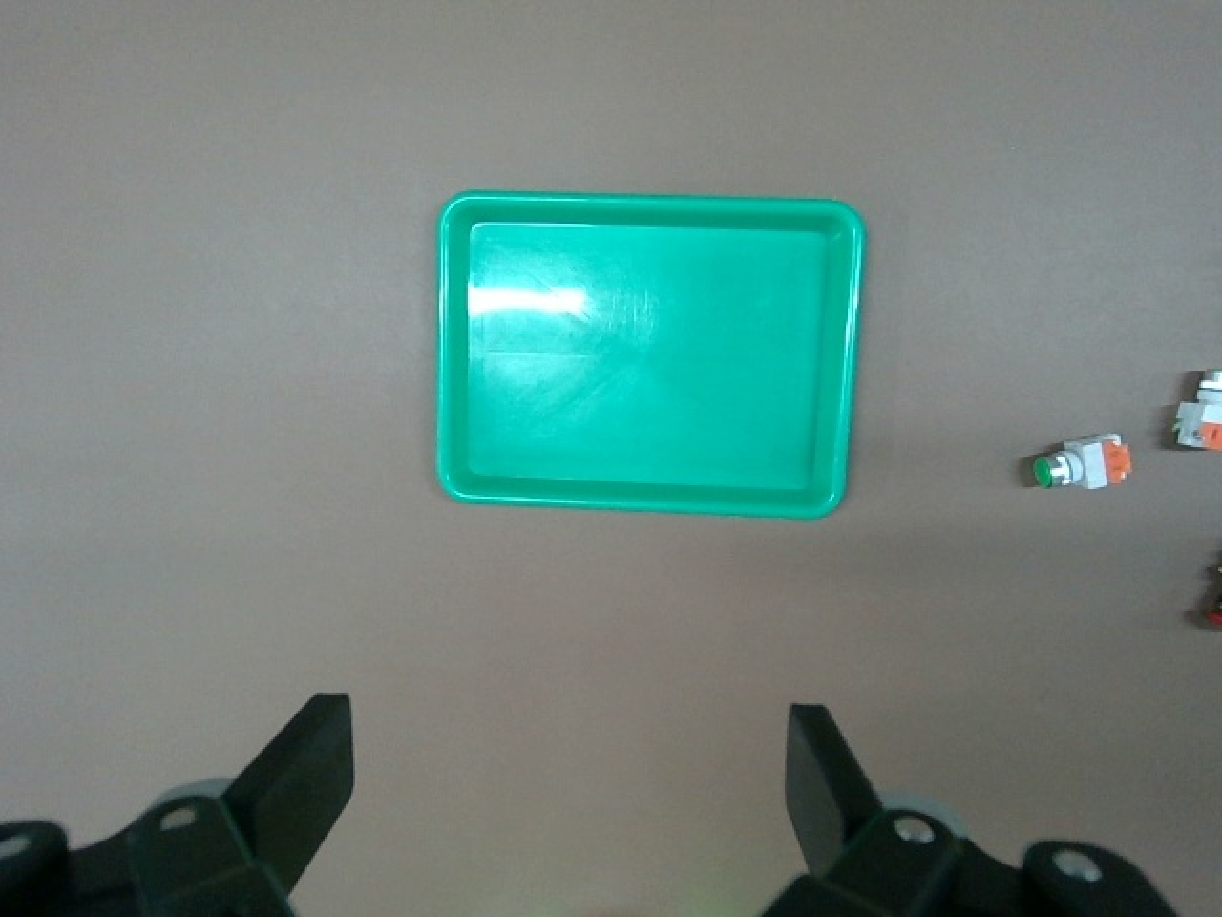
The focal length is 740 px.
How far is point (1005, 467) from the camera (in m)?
0.619
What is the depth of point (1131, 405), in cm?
60.8
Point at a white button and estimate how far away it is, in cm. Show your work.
Pixel: (1083, 465)
Edges: (1081, 438), (1081, 486)
Size in the image = 486 − 438 = 48 px
Physical size ≈ 3.8 cm
Distance = focal length × physical size ÷ size in the image = 740 × 3.8 ÷ 48 = 58.6 cm
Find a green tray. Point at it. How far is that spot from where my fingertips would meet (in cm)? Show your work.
Where the fingertips would meet: pixel (570, 746), depth ≈ 16.4 cm
Green tray: pixel (650, 354), depth ≈ 61.8 cm
Ahead = object depth − fingertip depth = 61.8 − 16.4 = 45.4 cm
Right of the fingertips ≈ 3.8 cm
Down from the fingertips ≈ -15.6 cm
Distance = √(ahead² + right² + down²) = √(45.4² + 3.8² + (-15.6)²) = 48.2 cm
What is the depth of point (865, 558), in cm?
63.4
